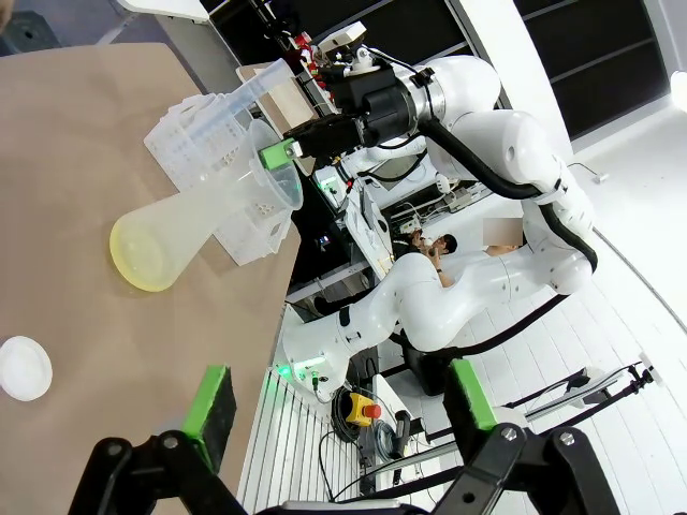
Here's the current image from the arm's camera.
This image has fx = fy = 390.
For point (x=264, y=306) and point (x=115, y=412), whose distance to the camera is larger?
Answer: Point (x=264, y=306) is further away.
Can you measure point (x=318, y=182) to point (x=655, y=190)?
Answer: Estimated: 347 cm.
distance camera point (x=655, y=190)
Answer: I'd say 295 cm.
